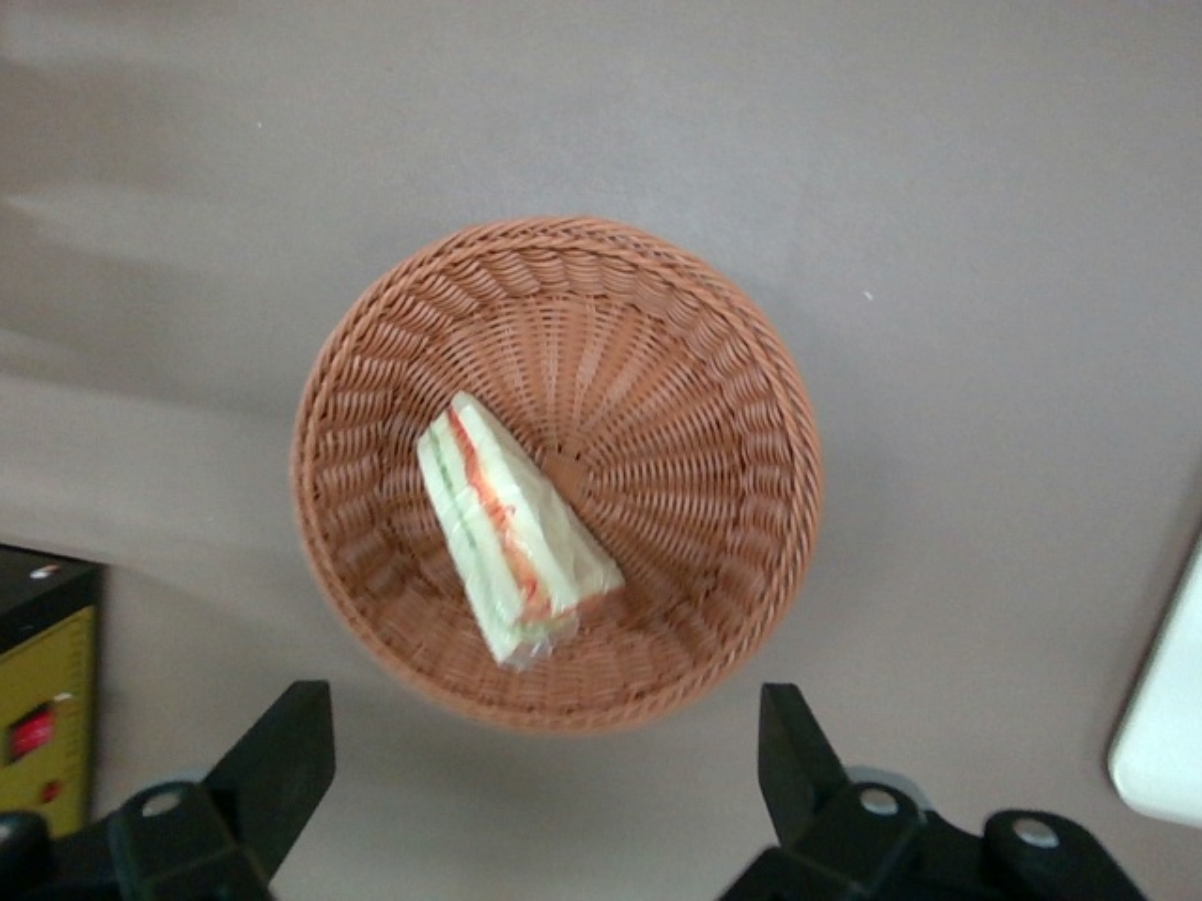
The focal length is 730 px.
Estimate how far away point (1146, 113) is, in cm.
40.3
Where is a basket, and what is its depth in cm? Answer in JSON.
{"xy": [645, 383], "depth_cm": 42.7}
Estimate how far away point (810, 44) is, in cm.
40.0
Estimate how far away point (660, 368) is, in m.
0.426
